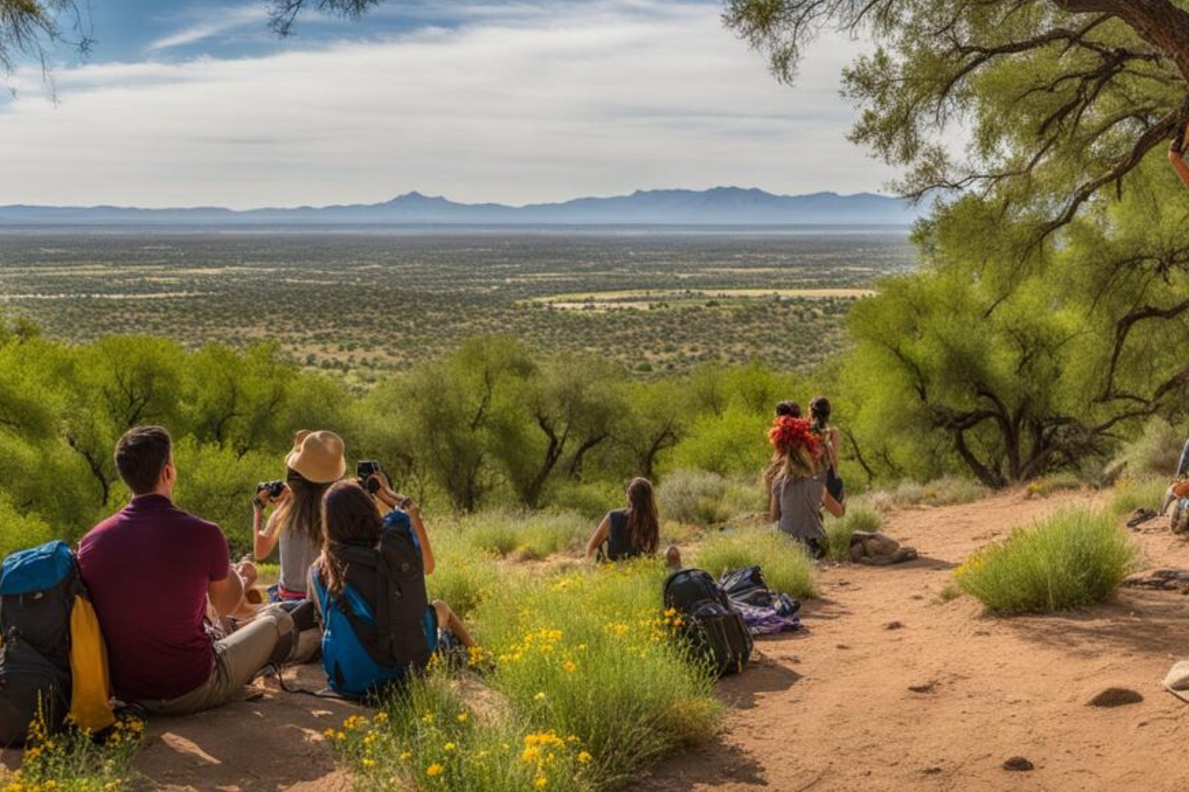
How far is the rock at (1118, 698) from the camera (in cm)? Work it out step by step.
Edge pixels: (1086, 702), (1142, 695)
True span ≈ 28.5 cm
Apparent span = √((1142 − 1086)² + (702 − 695)²) = 56 px
Focal length ≈ 1020 px
Depth = focal length × true span ÷ apparent span = 1020 × 28.5 ÷ 56 = 519.1 cm
